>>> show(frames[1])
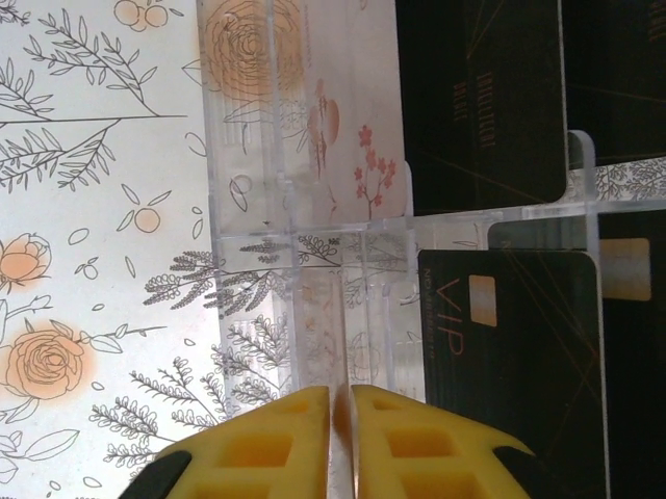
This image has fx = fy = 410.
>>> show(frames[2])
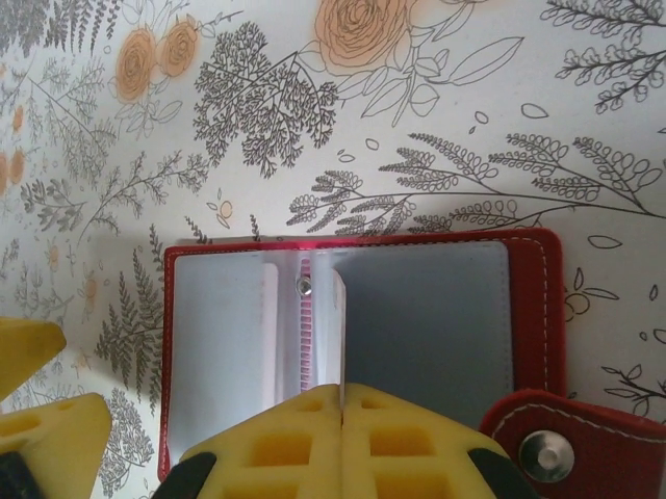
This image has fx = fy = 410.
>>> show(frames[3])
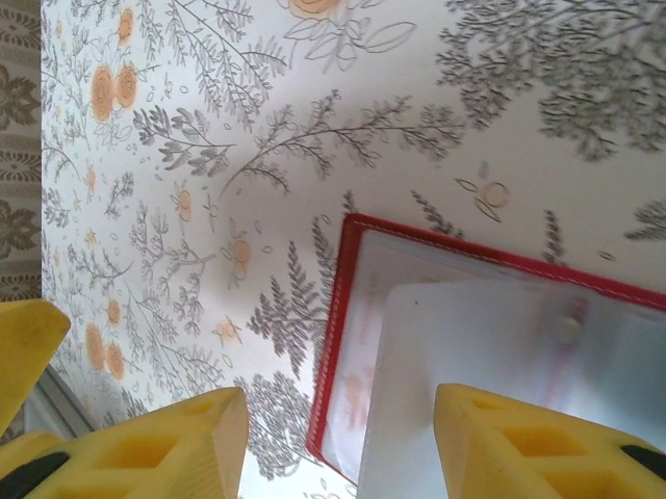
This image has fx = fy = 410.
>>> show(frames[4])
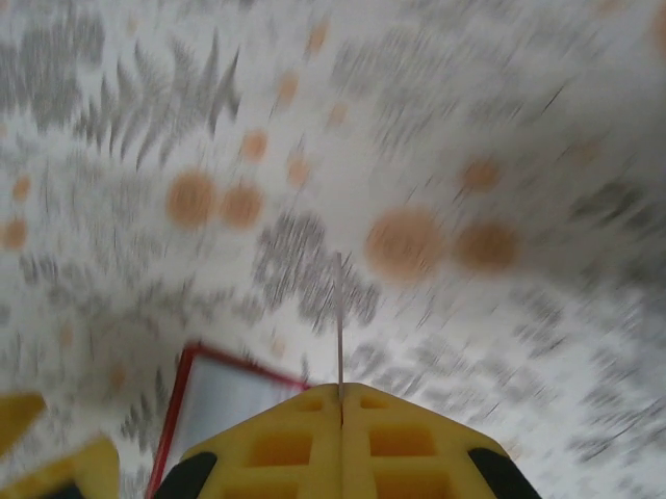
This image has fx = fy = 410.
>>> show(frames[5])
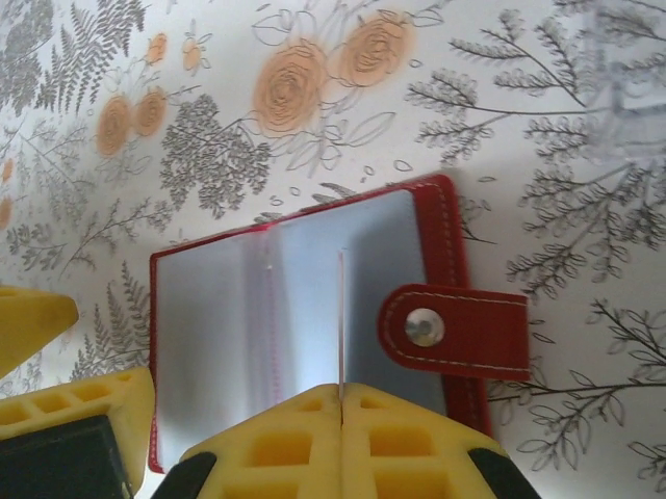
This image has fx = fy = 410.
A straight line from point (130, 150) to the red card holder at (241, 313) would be 14.0 centimeters long.
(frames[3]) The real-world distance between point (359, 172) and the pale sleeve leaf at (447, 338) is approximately 6.9 centimeters.
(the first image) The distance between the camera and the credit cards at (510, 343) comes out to 8.6 centimeters.
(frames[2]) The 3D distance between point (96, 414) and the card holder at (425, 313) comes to 11.7 centimeters.
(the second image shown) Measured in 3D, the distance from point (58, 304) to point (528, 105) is 28.9 centimeters.
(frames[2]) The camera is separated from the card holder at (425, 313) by 11.3 centimeters.
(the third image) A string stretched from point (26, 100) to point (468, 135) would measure 50.1 centimeters.
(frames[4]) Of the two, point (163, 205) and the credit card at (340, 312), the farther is point (163, 205).
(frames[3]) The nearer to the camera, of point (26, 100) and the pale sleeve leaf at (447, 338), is the pale sleeve leaf at (447, 338).
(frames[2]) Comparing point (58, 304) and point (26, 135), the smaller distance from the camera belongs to point (58, 304).
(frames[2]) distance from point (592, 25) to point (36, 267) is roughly 34.1 centimeters
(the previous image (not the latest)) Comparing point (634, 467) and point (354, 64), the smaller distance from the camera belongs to point (634, 467).
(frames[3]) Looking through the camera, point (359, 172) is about 15.4 centimeters away.
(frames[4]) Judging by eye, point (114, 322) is 28.2 centimeters from the camera.
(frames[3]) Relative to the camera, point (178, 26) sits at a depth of 22.7 centimeters.
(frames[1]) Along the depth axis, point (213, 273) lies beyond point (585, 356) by 8.5 centimeters.
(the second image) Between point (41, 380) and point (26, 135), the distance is 18.4 centimeters.
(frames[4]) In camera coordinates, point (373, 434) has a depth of 6.9 centimeters.
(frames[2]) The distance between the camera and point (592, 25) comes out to 9.7 centimeters.
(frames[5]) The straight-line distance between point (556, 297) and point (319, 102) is 11.2 centimeters.
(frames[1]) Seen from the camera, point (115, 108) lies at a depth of 15.0 centimeters.
